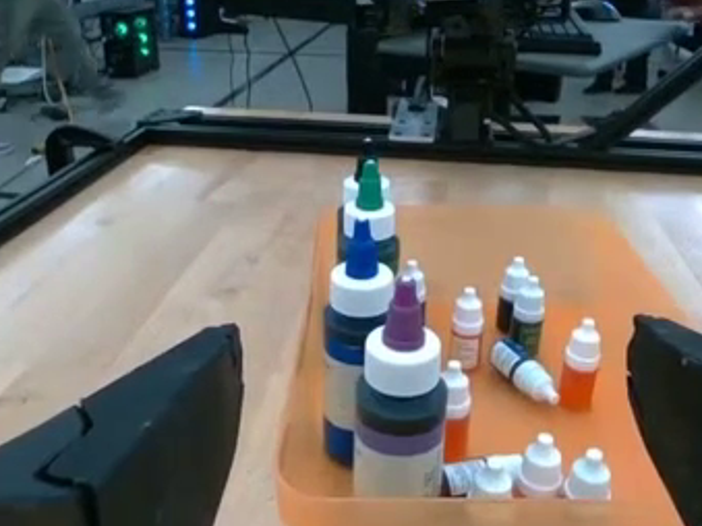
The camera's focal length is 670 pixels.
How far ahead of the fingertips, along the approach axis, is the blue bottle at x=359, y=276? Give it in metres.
0.163 m
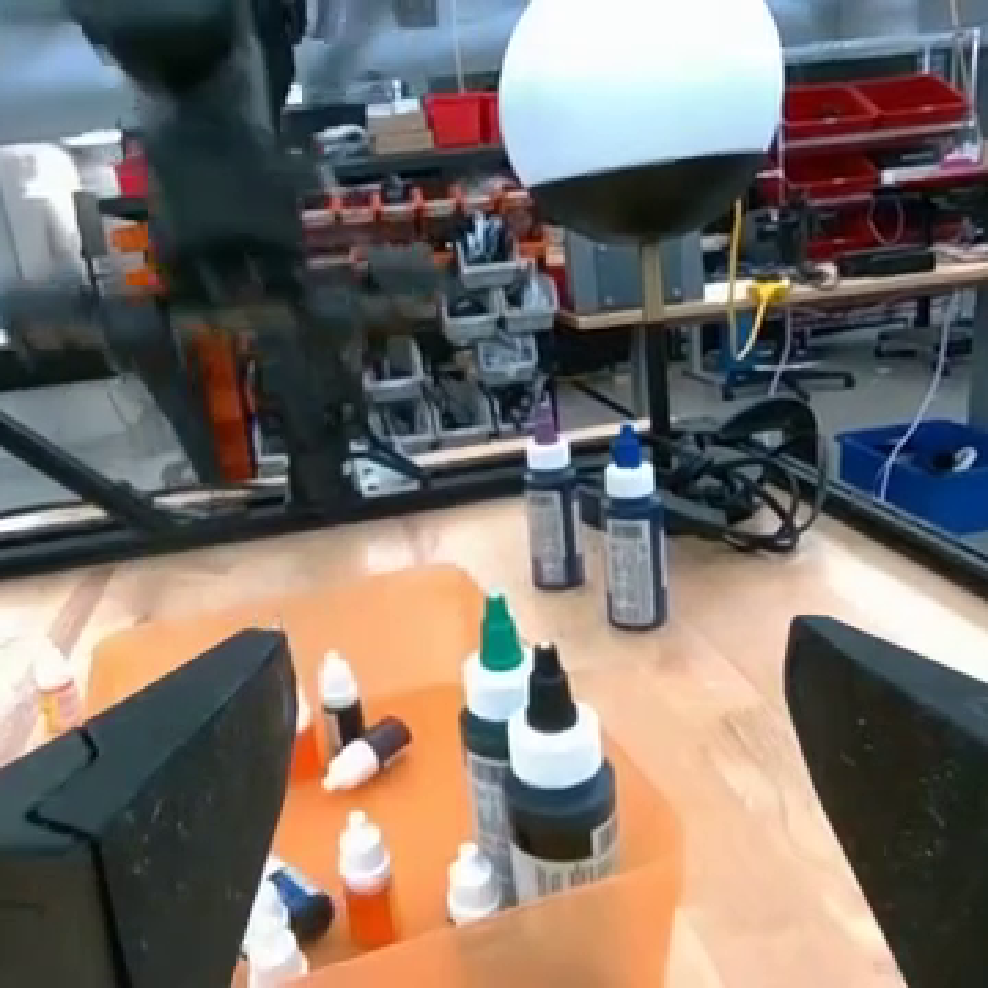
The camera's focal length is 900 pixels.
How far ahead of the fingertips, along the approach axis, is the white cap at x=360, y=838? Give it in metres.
0.144 m
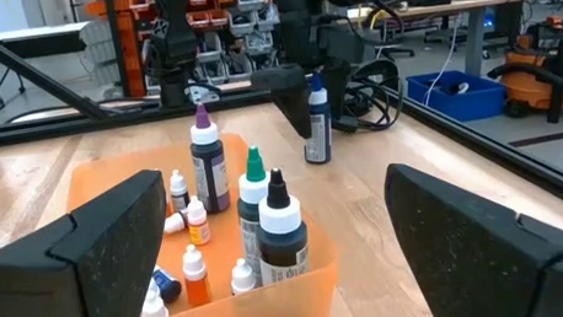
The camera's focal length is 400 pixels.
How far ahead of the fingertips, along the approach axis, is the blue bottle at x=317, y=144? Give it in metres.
0.364 m
